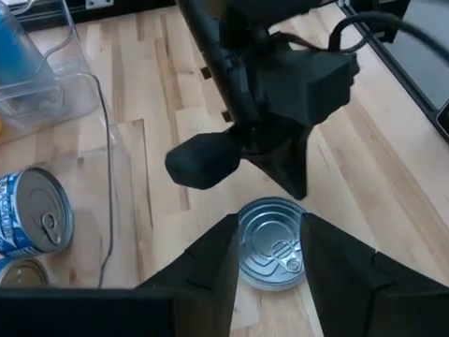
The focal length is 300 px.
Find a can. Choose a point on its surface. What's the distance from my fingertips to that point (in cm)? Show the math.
Where the fingertips would meet: pixel (272, 224), depth: about 11.0 cm
Can: pixel (271, 245), depth: about 28.1 cm
Forward = object depth - fingertip depth = 28.1 - 11.0 = 17.1 cm
Right of the fingertips: about 1.6 cm
Down from the fingertips: about 5.0 cm
Distance = sqrt(forward^2 + right^2 + down^2) = sqrt(17.1^2 + 1.6^2 + 5.0^2) = 17.9 cm
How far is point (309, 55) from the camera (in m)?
0.207
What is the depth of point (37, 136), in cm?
41.0
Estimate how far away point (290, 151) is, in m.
0.263
